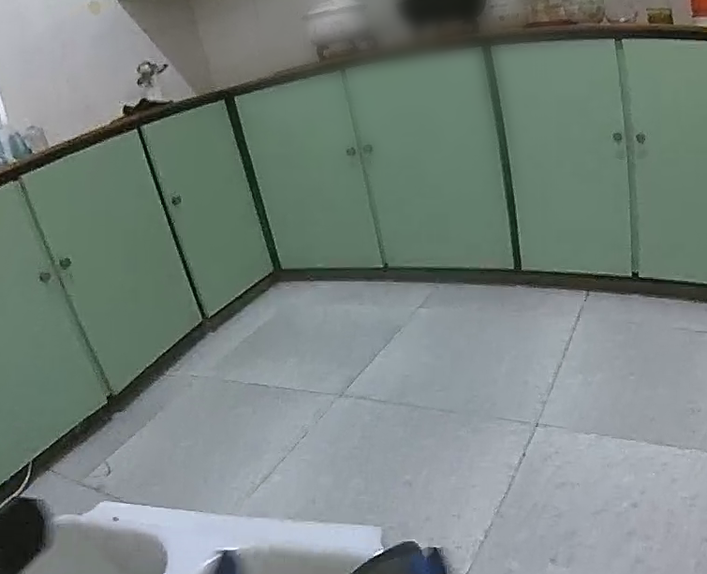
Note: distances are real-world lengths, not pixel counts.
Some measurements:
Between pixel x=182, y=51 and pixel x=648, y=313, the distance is 2.2 m.
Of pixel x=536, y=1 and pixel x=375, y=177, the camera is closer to pixel x=536, y=1.
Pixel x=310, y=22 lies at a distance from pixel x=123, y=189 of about 0.9 m.
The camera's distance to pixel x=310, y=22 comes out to 1.9 m.
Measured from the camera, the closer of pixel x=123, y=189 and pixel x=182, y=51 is pixel x=123, y=189.
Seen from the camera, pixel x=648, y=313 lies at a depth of 1.5 m.
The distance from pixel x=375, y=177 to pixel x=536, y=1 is 0.8 m.
